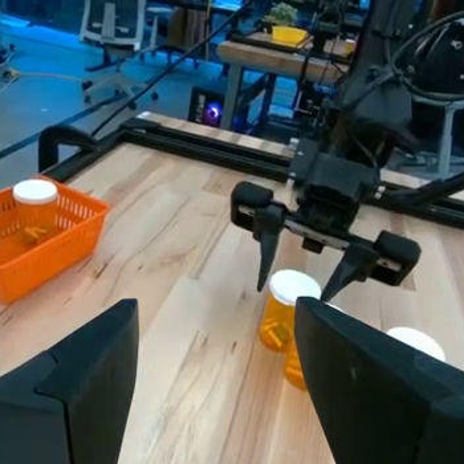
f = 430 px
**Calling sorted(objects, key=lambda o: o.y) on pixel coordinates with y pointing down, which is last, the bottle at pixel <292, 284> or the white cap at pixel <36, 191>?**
the bottle

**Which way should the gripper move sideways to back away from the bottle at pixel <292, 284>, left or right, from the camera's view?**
left

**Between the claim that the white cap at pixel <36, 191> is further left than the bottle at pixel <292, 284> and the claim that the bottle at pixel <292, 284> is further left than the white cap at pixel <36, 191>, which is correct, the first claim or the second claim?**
the first claim

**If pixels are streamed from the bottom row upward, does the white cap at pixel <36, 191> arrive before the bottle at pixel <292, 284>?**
no

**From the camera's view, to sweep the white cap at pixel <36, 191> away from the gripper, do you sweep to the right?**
no

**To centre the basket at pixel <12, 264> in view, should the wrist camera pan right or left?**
left

